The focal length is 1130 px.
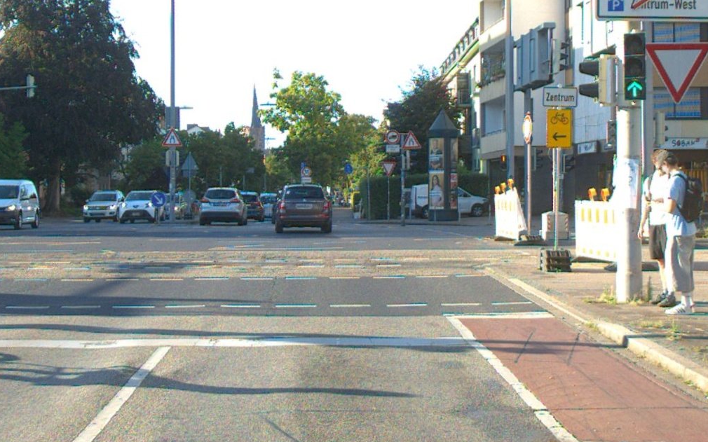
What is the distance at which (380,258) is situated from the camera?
72.2 feet

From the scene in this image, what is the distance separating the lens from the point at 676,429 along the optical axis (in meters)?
7.24

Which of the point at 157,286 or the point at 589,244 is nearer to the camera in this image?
the point at 157,286

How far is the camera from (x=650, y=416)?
7.75 metres

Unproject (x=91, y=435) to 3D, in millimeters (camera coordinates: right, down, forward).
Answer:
(-1624, 1263, 7002)

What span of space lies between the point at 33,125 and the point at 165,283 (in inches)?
2433

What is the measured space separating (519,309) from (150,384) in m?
6.38

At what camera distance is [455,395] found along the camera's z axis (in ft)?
27.6

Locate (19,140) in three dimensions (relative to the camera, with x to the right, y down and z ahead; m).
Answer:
(-21.32, -4.90, 71.55)

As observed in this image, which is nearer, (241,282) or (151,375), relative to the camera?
(151,375)

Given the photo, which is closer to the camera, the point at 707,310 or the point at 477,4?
the point at 707,310

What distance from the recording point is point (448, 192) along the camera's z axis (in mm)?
57038

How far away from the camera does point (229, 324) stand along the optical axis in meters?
12.3

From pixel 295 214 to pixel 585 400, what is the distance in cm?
2611

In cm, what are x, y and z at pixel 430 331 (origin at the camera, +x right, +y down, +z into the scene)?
(79, 110, 1182)

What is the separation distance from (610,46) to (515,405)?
25182 millimetres

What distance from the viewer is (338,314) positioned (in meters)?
13.4

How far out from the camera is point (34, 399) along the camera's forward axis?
821 cm

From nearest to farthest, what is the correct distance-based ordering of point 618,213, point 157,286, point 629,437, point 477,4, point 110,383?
point 629,437, point 110,383, point 157,286, point 618,213, point 477,4

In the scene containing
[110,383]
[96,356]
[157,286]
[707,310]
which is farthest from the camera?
[157,286]

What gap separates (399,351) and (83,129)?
68784mm

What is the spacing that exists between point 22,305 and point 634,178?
43896mm

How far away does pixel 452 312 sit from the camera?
13547 mm
